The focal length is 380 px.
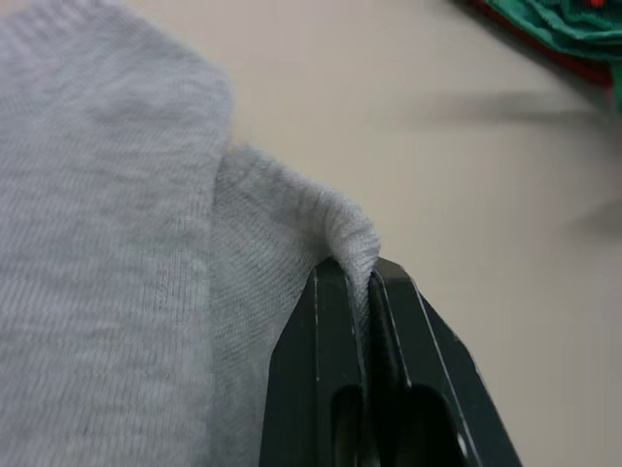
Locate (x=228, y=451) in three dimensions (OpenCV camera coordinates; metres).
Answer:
(-0.015, 0.040, 0.070)

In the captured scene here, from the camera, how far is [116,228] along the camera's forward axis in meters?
0.084

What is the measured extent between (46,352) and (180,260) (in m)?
0.029

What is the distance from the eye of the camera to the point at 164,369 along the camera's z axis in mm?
70

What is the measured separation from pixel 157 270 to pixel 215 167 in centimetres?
2.9

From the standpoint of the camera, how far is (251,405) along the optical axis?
7.5 cm

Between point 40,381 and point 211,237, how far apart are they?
43 millimetres

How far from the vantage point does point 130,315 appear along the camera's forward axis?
7.5 cm

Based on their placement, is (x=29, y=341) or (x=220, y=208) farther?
(x=220, y=208)

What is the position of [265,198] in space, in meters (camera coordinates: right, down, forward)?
(-0.011, -0.008, 0.095)

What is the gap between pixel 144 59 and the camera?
10.5 centimetres

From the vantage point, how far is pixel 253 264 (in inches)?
3.58

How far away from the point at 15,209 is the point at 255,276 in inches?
2.10

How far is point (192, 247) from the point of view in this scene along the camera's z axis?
0.087 meters

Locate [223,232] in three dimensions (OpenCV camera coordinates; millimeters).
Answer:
(-21, 0, 93)

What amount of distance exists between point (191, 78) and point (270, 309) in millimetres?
65

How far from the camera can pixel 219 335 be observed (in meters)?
0.082

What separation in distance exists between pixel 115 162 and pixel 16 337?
0.139ft

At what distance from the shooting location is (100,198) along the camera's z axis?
0.086 metres
